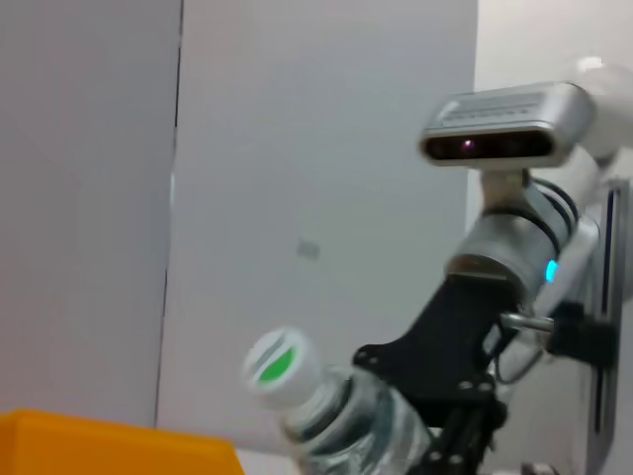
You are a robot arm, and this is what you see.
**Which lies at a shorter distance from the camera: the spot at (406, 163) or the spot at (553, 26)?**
the spot at (406, 163)

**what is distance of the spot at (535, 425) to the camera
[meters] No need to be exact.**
2.41 meters

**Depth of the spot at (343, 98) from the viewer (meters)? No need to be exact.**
0.81 meters

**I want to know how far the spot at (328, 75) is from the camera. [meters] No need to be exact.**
0.82 meters

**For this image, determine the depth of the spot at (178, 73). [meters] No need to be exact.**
0.85 meters

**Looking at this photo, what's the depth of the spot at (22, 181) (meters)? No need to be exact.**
0.55 meters

